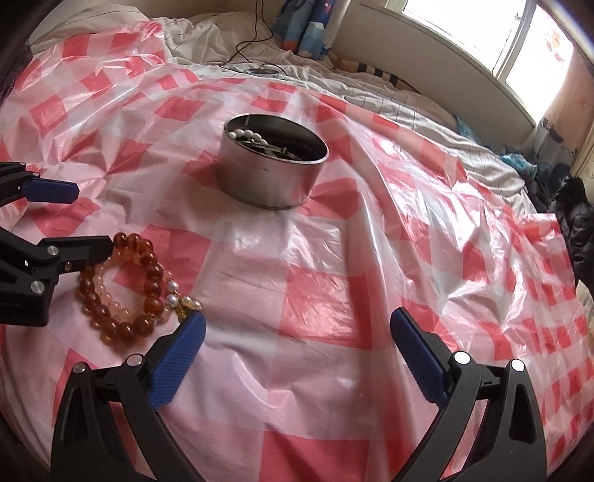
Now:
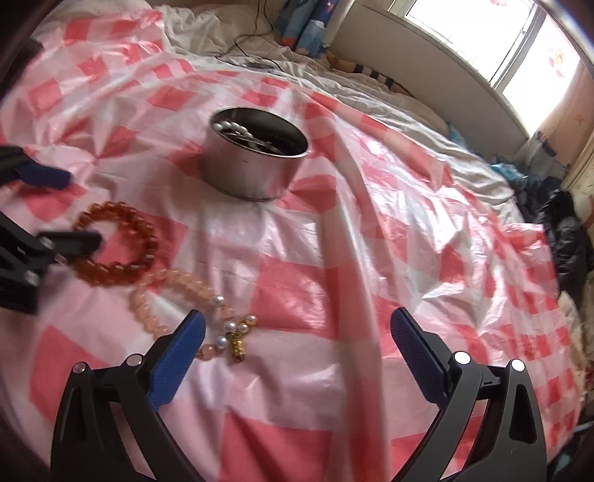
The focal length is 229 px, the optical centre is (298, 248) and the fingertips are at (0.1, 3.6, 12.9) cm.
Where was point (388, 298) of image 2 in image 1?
[416, 301]
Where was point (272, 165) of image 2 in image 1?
[293, 172]
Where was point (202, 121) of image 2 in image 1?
[214, 130]
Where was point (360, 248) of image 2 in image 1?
[385, 251]
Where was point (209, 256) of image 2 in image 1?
[235, 269]
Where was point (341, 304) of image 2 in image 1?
[371, 311]
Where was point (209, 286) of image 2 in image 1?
[237, 299]
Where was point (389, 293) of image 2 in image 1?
[417, 296]
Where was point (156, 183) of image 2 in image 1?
[172, 196]
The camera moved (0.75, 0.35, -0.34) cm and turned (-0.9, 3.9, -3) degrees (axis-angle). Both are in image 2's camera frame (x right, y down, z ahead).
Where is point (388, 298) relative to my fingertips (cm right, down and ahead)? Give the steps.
Same point in image 1: (416, 301)
Lens distortion: too large to triangulate
Depth ≈ 16.8 cm
Right of the camera ≈ 7.1 cm
Down from the camera ≈ 4.0 cm
From the fingertips = (right, down, depth) - fingertips = (7.1, 4.0, 16.8) - (0.1, 3.6, 12.9) = (7.0, 0.4, 3.9) cm
Would closing now pinch that exact spot? no
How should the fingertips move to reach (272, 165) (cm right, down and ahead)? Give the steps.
Same point in image 1: (293, 172)
Lens distortion: small
With the camera's turn undone = (293, 172) rotated by (0.9, -3.9, 3) degrees = (281, 167)
Shift in x = 281 - 272 = 9 px, too small to triangulate
Depth ≈ 17.1 cm
Right of the camera ≈ -2.0 cm
Down from the camera ≈ -6.5 cm
From the fingertips = (right, down, depth) - fingertips = (-2.0, -6.5, 17.1) - (0.1, 3.6, 12.9) = (-2.1, -10.1, 4.2) cm
Would closing now pinch that exact spot? no
